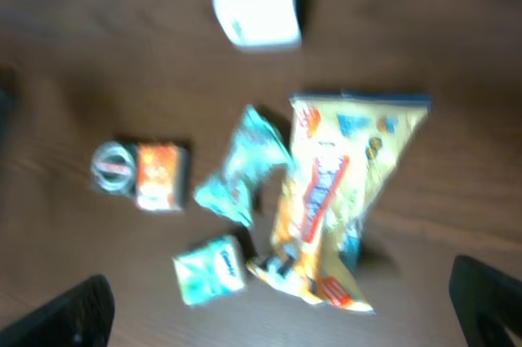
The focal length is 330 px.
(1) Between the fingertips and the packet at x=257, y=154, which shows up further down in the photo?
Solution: the fingertips
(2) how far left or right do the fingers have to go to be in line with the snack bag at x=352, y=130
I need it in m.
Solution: 0.069 metres to the right
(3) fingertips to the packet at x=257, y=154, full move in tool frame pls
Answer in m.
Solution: 0.016 metres to the left / 0.053 metres down / 0.243 metres forward
